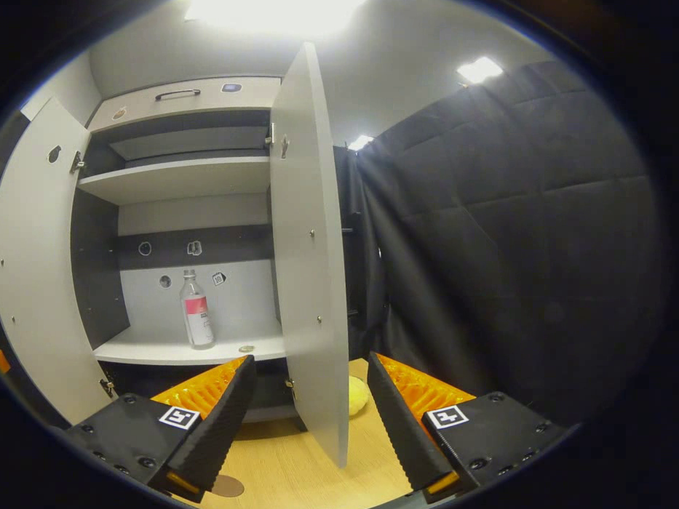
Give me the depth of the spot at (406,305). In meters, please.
It's roughly 0.813 m from the lens.
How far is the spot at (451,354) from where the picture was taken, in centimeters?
It's roughly 62.7 cm from the lens.
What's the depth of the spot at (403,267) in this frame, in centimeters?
The depth is 82.3 cm.
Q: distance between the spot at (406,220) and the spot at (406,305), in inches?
My estimate is 13.7 in.
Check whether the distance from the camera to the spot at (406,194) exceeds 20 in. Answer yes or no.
Yes.
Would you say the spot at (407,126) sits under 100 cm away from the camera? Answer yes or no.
Yes.
